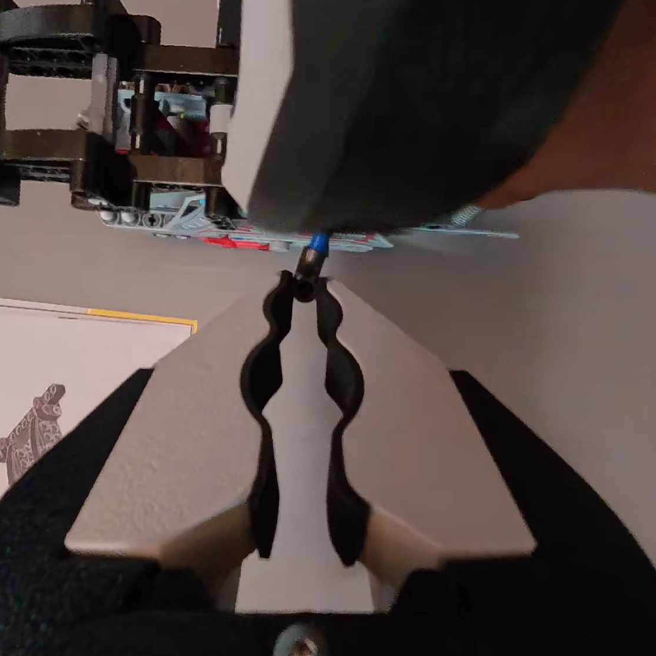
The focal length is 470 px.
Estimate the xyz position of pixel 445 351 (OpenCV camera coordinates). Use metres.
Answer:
(0.052, 0.011, 0.215)

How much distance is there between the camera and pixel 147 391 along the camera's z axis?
0.09 metres

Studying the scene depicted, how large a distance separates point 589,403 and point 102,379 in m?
0.22

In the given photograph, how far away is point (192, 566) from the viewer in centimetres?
6.4

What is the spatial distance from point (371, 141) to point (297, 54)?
0.040ft

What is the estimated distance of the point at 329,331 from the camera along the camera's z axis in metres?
0.12

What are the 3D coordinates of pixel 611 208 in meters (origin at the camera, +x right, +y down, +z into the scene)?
(0.123, -0.051, 0.213)

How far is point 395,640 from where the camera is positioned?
51mm

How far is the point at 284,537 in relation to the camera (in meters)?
0.22

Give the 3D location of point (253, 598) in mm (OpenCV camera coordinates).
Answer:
(-36, 127, 219)

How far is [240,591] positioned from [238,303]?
16.5 centimetres

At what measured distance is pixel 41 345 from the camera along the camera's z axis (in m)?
0.21

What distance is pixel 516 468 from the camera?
0.254ft

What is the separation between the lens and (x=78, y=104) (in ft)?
0.68

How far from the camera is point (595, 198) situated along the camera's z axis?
21.3 centimetres
